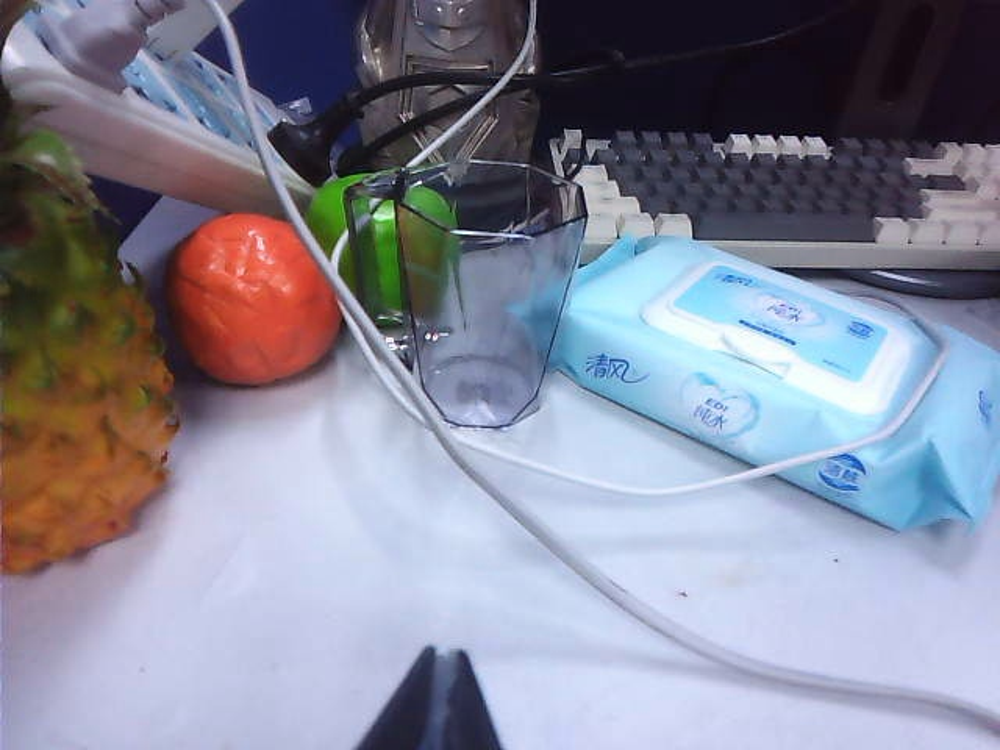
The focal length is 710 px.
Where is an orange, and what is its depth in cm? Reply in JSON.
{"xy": [253, 297], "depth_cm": 30.5}
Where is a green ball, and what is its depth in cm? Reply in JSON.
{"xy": [366, 233], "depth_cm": 32.9}
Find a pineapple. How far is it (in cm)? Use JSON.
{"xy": [71, 342], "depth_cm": 21.2}
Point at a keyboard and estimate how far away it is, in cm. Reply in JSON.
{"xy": [782, 180], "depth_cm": 48.6}
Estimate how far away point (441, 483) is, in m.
0.30
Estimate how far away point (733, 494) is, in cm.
30.9
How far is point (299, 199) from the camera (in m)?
0.38
